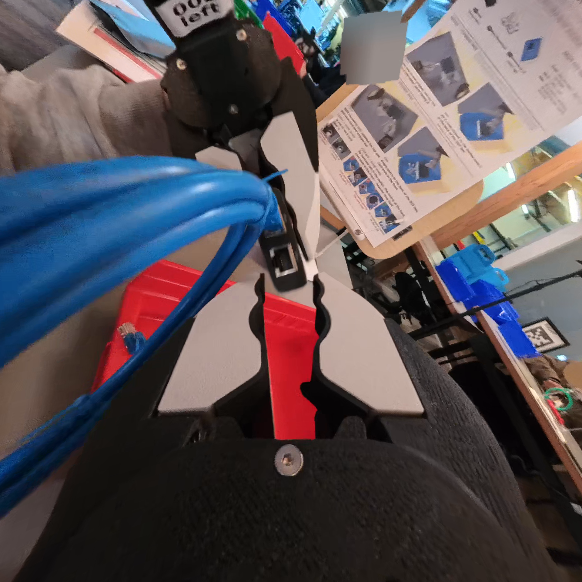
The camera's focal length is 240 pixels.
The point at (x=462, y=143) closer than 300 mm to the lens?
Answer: No.
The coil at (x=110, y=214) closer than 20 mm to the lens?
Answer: No.
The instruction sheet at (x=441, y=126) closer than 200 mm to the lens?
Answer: No.
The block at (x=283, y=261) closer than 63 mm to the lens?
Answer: No.
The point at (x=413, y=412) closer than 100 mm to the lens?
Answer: Yes.
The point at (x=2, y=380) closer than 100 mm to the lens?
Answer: No.
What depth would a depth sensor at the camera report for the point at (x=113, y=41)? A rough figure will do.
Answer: The distance from the camera to the point at (x=113, y=41) comes out to 435 mm.
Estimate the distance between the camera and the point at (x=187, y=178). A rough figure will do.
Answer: Along the camera's viewing axis, the point at (x=187, y=178) is 57 mm out.
